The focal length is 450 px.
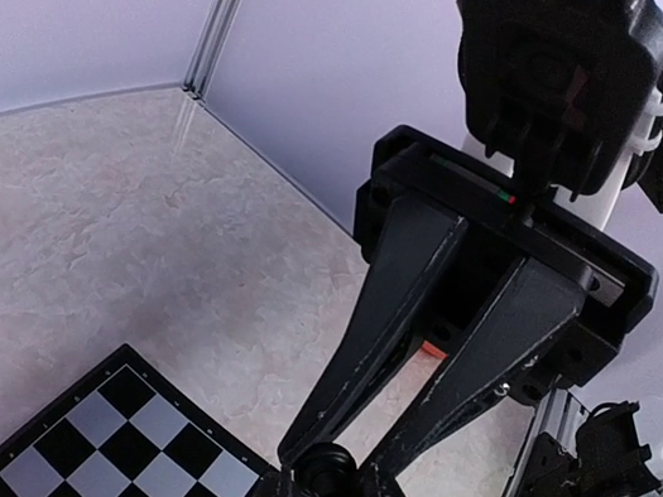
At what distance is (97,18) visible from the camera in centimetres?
49.4

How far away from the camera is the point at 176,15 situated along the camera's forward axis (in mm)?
599

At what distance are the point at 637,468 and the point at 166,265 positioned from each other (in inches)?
17.86

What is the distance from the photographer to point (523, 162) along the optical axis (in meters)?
0.088

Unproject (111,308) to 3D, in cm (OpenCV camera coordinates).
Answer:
(-18.5, 4.9, 34.3)

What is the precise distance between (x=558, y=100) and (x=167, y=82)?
74.3 cm

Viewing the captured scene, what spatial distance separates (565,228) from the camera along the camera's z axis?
12.0 centimetres

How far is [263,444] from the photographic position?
32.0cm

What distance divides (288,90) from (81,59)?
312 mm

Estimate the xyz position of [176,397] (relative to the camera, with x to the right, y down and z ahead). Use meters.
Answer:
(-0.113, 0.108, 0.298)

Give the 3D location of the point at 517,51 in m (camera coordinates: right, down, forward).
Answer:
(0.032, -0.034, 0.067)

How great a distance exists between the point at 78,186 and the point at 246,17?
40.0cm

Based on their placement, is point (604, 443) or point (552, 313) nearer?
point (552, 313)

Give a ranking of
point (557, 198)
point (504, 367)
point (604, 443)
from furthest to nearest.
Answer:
point (604, 443), point (557, 198), point (504, 367)

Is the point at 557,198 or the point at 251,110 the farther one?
the point at 251,110

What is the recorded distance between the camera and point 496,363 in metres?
0.096

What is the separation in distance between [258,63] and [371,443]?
0.571 meters

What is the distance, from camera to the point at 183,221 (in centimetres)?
45.7

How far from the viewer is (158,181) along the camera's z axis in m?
0.484

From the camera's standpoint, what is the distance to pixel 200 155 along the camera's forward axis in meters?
0.553

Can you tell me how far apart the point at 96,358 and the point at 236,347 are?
0.401 feet

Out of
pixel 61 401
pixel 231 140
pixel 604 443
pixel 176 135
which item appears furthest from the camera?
pixel 231 140

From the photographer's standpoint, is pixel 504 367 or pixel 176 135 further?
pixel 176 135
